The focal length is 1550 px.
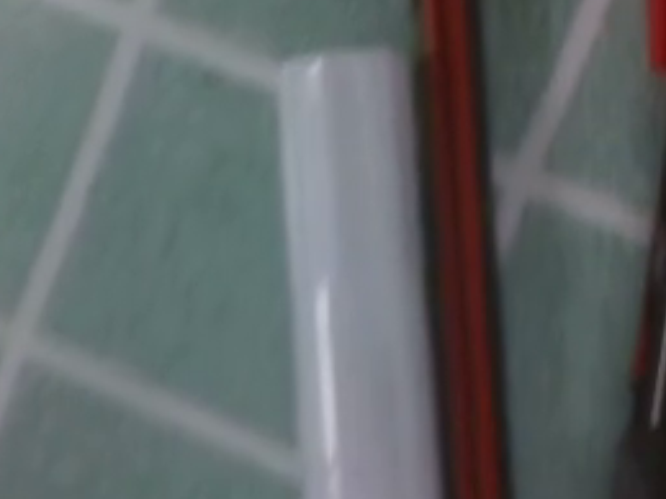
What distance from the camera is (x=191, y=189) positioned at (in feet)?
0.62

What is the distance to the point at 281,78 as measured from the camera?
0.583 feet

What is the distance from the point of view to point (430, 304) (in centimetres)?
17.7

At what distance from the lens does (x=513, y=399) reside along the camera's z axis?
182 mm

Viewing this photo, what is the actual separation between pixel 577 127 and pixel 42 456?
0.08 metres

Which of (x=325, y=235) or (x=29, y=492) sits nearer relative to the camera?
(x=325, y=235)

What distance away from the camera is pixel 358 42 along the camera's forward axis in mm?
185

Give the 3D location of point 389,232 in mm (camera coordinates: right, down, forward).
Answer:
(6, -2, 174)

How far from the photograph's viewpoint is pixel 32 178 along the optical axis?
19.4 cm

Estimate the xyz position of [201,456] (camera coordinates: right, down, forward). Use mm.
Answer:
(-16, 26, 190)

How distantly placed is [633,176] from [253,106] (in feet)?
0.15

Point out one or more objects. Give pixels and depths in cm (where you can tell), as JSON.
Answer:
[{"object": "clear pen", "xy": [353, 459]}, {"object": "thin red pencil", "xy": [446, 255], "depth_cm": 17.7}]

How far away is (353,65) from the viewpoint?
6.83 inches

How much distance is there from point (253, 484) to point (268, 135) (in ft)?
0.14

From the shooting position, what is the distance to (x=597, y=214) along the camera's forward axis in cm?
18.0

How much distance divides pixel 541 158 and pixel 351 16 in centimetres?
2.8
